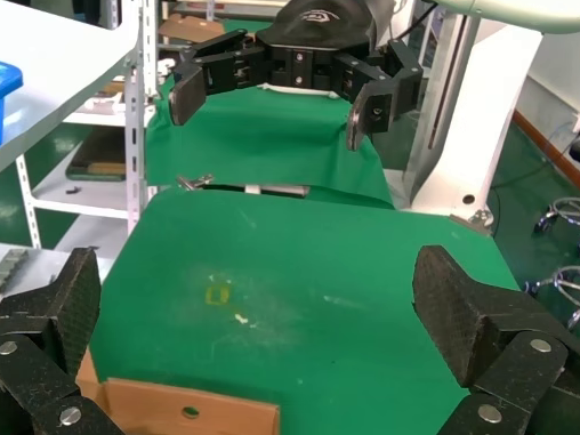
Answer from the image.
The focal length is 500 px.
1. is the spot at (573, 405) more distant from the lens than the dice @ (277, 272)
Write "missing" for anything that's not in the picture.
missing
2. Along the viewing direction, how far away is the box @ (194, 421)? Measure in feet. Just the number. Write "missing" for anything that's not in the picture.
1.6
